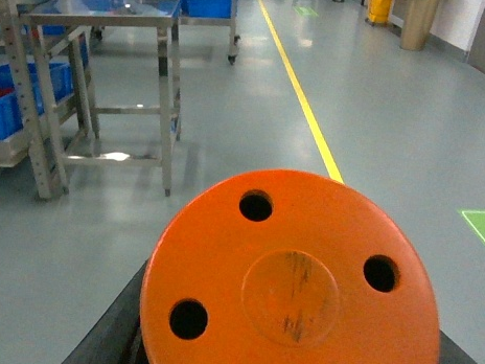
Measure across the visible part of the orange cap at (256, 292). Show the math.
Real span: about 4.6 cm
Edges: (142, 292), (432, 292)
Span in pixels = 432 - 142 = 290 px
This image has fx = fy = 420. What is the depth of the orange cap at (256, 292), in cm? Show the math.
Depth = focal length * real span / span in pixels = 420 * 4.6 / 290 = 6.7 cm
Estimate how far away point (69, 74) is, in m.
2.363
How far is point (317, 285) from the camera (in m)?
0.066
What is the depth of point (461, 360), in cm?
6.9
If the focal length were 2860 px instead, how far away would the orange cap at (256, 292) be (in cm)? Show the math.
Depth = focal length * real span / span in pixels = 2860 * 4.6 / 290 = 45.4 cm
